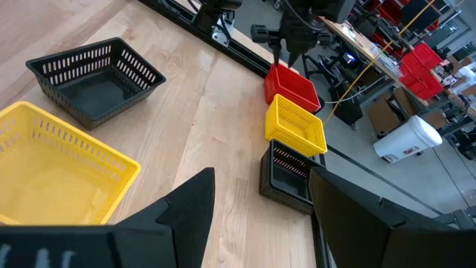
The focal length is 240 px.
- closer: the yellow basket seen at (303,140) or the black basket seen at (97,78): The black basket.
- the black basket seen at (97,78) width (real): 0.148m.
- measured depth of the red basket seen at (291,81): 0.714m.
